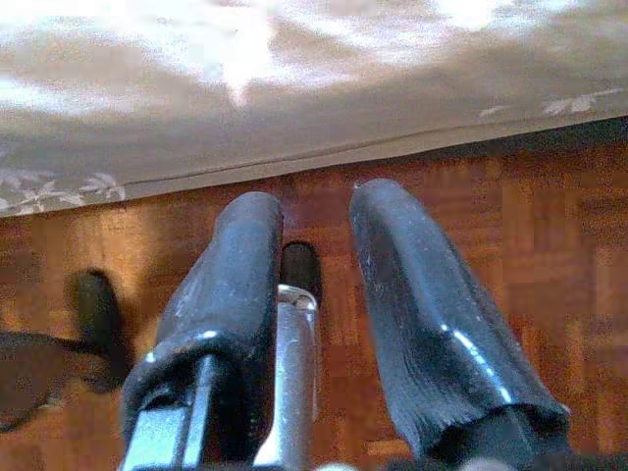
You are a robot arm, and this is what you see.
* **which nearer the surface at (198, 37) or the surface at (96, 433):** the surface at (198, 37)
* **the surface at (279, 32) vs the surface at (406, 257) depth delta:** 14.8 cm
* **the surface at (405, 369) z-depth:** 6.7 cm
